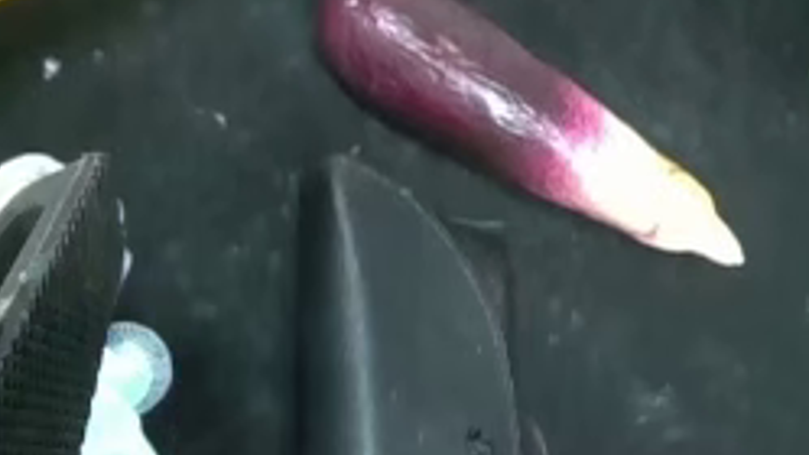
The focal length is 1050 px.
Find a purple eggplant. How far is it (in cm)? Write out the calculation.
Position in the image: (430, 66)
Edge pixels: (322, 4), (728, 230)
Size in pixels = sqrt((728 - 322)**2 + (230 - 4)**2) = 465 px
True size ~ 16.3 cm
Distance from the camera = focal length * true size / size in pixels = 1050 * 16.3 / 465 = 36.8 cm
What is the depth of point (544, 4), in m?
0.41
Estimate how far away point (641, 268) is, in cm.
37.2
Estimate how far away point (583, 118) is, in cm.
35.5
